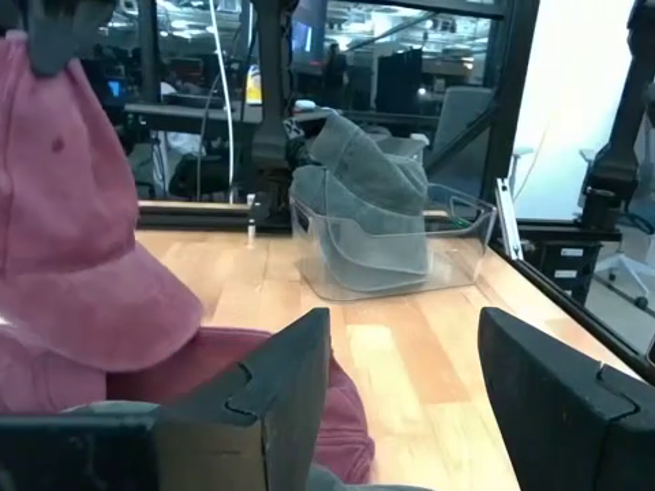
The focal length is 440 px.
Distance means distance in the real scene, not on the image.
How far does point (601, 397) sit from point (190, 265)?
602 millimetres

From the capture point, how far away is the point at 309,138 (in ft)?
2.281

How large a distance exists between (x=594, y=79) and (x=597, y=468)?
3.341 meters

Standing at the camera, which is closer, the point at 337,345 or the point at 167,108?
the point at 337,345

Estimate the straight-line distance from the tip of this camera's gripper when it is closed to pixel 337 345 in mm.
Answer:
342

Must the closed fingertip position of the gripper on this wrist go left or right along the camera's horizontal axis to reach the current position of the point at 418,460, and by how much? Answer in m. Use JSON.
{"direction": "right", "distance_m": 0.044}

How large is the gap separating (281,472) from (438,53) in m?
3.452

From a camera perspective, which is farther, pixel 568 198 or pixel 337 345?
pixel 568 198

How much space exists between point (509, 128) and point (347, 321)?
466mm

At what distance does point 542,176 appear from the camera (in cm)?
299.4

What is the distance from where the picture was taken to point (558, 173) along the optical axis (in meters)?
2.948

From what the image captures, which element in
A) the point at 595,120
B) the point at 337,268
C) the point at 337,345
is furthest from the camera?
the point at 595,120

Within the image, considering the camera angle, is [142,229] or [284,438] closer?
[284,438]

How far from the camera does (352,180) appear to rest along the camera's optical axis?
55.5 cm

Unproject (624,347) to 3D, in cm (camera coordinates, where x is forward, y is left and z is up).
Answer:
(44.7, -32.2, -11.0)

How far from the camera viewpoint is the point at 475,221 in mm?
568

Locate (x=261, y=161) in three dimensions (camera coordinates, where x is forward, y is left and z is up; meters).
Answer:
(0.703, 0.101, 0.131)

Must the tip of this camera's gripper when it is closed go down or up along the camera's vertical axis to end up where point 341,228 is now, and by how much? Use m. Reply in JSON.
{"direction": "up", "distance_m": 0.040}

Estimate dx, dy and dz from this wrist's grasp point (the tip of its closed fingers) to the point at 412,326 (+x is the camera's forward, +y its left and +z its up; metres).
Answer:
(0.372, -0.074, -0.069)

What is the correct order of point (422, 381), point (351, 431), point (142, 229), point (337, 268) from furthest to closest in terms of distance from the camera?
point (142, 229), point (337, 268), point (422, 381), point (351, 431)

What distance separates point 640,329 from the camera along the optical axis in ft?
7.255

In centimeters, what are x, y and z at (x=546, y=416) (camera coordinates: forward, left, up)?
(7.0, -3.6, -2.9)

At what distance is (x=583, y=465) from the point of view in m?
0.060

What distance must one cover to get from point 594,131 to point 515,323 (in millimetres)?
3302

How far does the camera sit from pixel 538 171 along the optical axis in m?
2.996

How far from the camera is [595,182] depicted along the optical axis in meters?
0.793

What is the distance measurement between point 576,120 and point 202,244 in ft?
9.627
